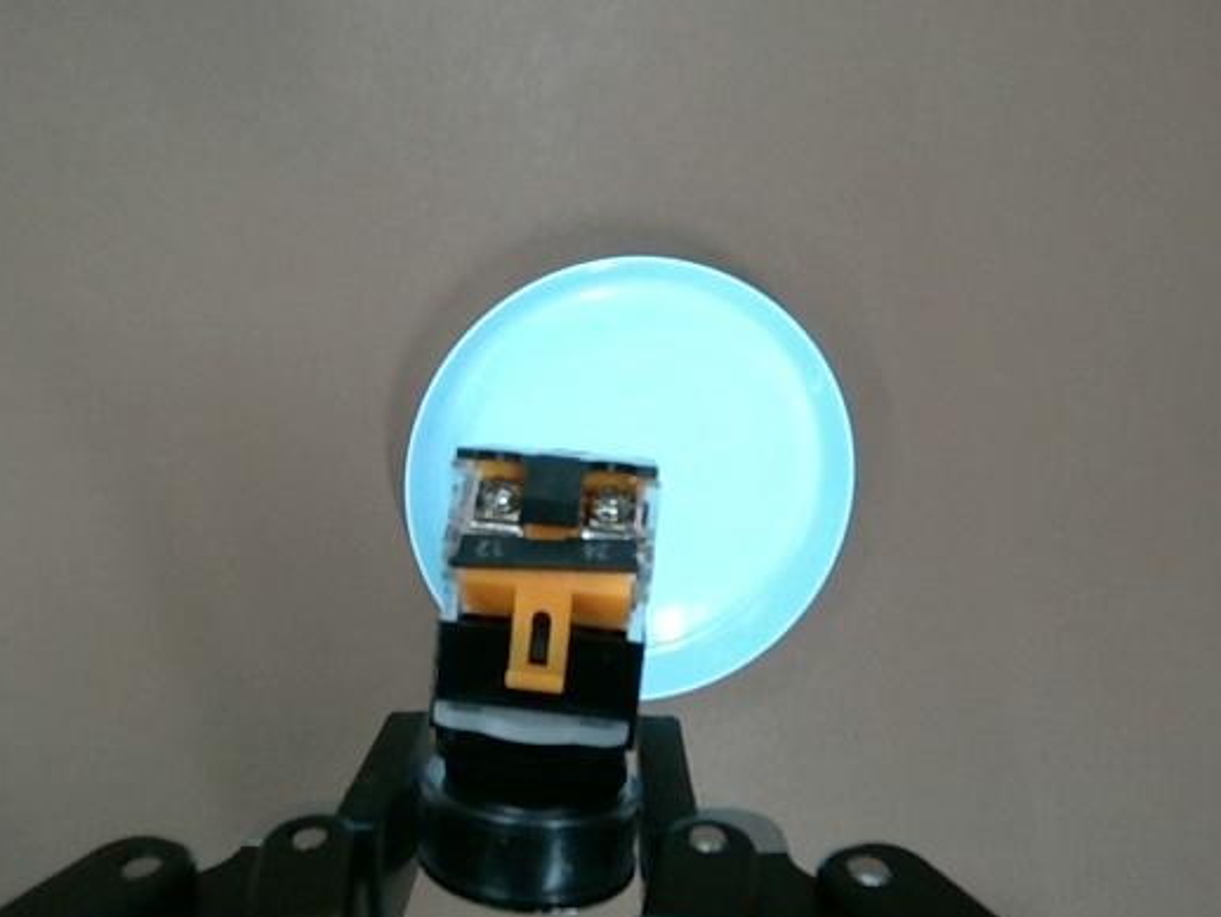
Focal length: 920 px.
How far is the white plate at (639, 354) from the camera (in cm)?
38.4
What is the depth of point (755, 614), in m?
0.397
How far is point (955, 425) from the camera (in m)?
0.403
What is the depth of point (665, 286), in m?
0.363
